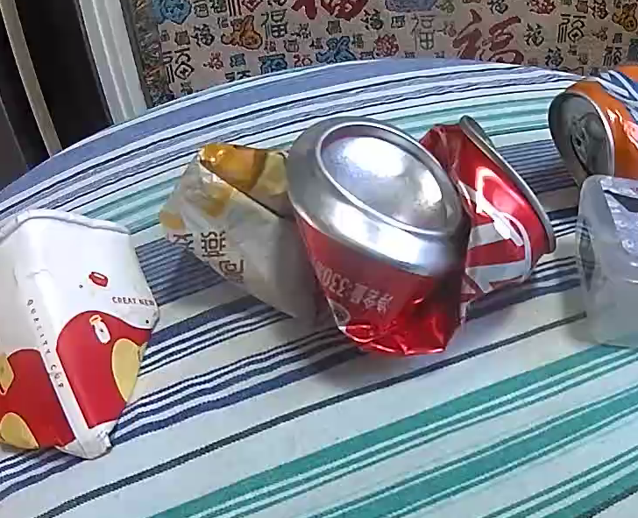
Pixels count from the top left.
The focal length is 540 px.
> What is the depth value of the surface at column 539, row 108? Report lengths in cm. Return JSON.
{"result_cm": 31.1}
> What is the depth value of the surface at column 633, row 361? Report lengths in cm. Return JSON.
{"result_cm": 13.9}
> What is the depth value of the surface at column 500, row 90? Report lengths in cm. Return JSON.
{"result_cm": 34.2}
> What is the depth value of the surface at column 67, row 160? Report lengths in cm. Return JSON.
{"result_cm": 36.1}
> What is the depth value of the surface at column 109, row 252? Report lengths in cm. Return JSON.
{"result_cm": 16.9}
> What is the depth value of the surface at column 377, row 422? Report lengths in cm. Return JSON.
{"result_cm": 13.7}
